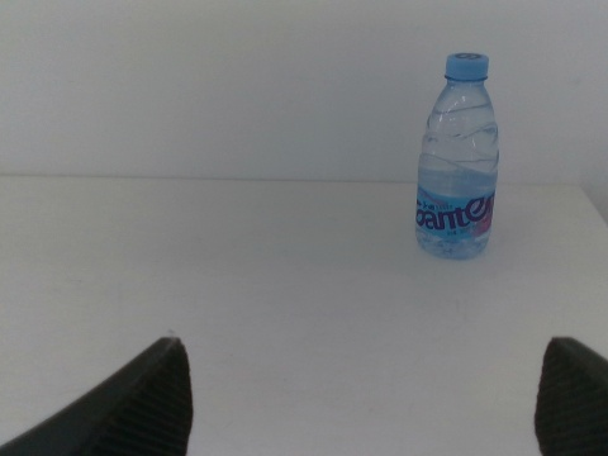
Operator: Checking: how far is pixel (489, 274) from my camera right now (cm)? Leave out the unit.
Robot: 46.6
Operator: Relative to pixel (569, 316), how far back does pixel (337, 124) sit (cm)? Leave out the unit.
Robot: 20.5
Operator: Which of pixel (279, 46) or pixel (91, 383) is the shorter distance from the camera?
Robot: pixel (91, 383)
